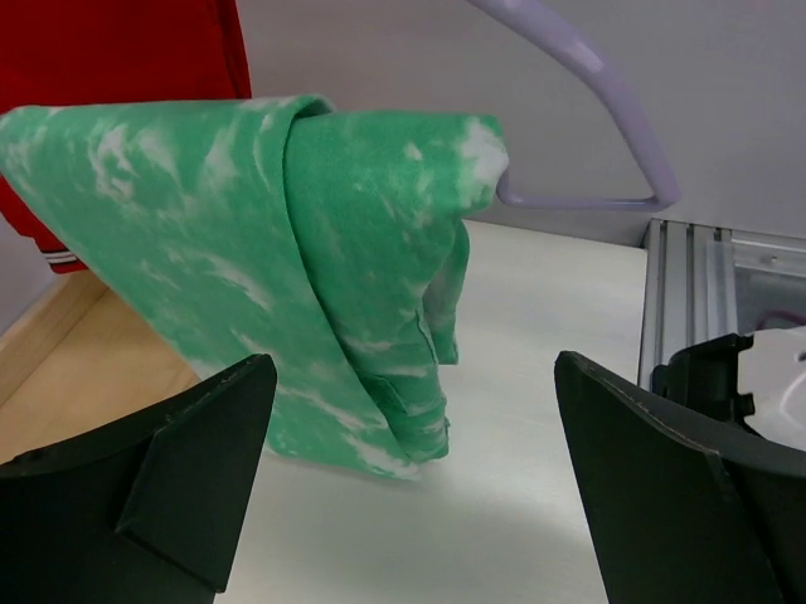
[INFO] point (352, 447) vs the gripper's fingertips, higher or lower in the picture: lower
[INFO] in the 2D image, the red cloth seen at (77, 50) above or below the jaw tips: above
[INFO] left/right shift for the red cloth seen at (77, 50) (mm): left by 232
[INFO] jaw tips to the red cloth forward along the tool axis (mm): 264
